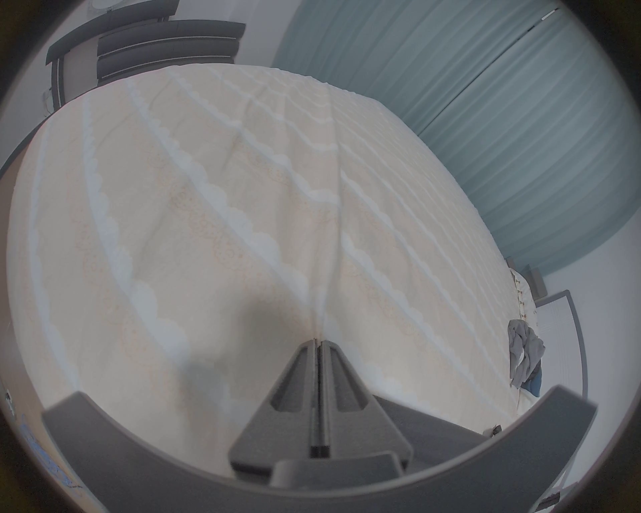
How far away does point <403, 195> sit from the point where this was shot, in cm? Approximately 26.5cm.
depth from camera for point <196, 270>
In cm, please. Depth: 9.3cm.
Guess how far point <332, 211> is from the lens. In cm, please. Close to 15.8cm.
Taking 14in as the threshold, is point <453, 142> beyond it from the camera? yes
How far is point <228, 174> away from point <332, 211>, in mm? About 99mm apart.
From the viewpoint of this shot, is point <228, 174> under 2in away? no
